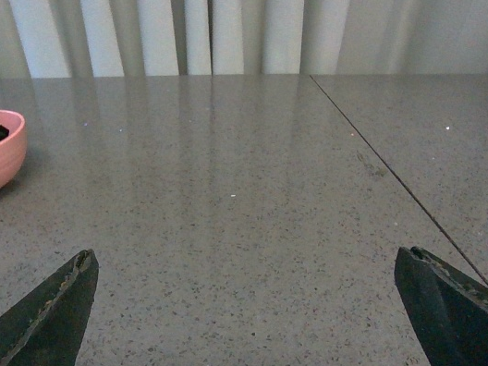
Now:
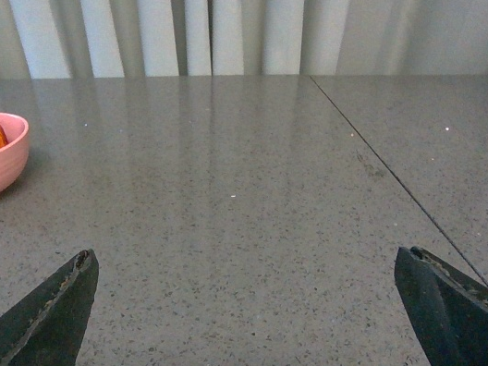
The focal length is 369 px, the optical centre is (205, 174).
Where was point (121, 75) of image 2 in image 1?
[121, 74]
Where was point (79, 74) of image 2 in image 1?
[79, 73]
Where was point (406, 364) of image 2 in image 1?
[406, 364]
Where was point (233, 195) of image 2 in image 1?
[233, 194]
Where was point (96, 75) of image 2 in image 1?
[96, 74]
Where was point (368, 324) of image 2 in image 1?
[368, 324]
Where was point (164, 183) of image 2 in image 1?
[164, 182]
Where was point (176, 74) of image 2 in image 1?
[175, 73]
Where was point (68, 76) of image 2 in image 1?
[68, 75]
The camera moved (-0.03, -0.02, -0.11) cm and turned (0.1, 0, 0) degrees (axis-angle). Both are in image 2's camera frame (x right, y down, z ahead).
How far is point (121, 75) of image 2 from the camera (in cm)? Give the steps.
Match in image 1: (121, 74)
Lens distortion: small
Corrected for the turn = (121, 74) rotated by (-0.1, 0, 0) degrees = (121, 75)
Disparity in x = 121 − 121 = 0 px, too small to triangulate
Estimated depth ≈ 71.7 cm
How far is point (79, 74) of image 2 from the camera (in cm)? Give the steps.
Match in image 1: (79, 73)
Lens distortion: small
Corrected for the turn = (79, 73) rotated by (-0.1, 0, 0) degrees = (79, 74)
Disparity in x = 79 − 79 = 0 px, too small to triangulate
Estimated depth ≈ 73.2 cm
